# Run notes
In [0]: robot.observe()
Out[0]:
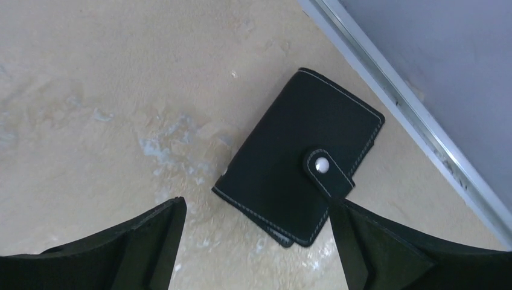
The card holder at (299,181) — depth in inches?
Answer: 6.8 inches
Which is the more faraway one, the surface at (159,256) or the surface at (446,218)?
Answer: the surface at (446,218)
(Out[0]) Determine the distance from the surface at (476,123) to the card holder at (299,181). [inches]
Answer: 6.0 inches
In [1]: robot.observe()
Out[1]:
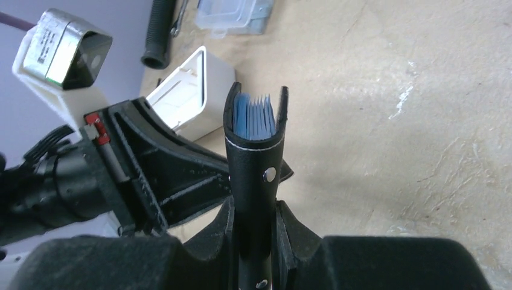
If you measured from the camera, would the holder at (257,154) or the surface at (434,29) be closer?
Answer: the holder at (257,154)
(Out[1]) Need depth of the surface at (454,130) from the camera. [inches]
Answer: 7.3 inches
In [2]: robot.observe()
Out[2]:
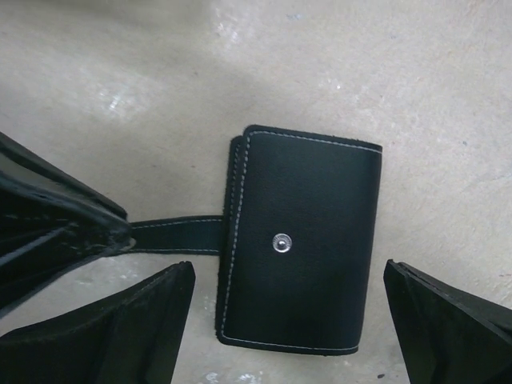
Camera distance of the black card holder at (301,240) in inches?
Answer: 6.4 inches
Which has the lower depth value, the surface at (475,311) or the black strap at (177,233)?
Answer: the surface at (475,311)
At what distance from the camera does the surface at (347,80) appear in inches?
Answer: 7.3 inches
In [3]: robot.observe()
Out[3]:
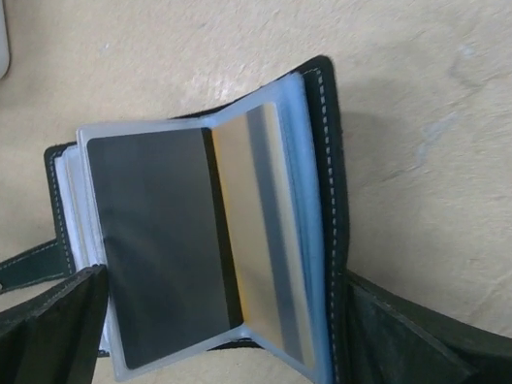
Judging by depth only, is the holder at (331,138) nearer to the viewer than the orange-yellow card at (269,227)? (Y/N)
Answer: Y
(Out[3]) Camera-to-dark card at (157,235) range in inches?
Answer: 5.7 inches
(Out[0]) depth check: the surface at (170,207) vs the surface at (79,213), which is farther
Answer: the surface at (79,213)
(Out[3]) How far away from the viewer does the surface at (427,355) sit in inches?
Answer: 3.0 inches
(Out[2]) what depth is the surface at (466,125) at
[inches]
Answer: 7.2 inches
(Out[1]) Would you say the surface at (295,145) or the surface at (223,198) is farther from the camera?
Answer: the surface at (295,145)
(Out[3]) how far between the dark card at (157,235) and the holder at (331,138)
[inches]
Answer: 2.8 inches
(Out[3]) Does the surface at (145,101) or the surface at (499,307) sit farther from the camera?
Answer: the surface at (145,101)
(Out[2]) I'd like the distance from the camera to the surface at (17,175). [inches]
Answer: 4.1 inches
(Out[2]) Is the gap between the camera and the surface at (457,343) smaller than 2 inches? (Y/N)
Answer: N
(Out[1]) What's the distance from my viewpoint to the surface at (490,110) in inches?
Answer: 6.8 inches
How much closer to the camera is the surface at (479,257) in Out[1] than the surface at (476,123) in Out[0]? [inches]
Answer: 1.4 inches
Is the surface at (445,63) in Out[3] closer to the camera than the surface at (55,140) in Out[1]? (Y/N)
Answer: Y
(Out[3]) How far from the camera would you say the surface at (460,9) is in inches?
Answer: 5.6 inches
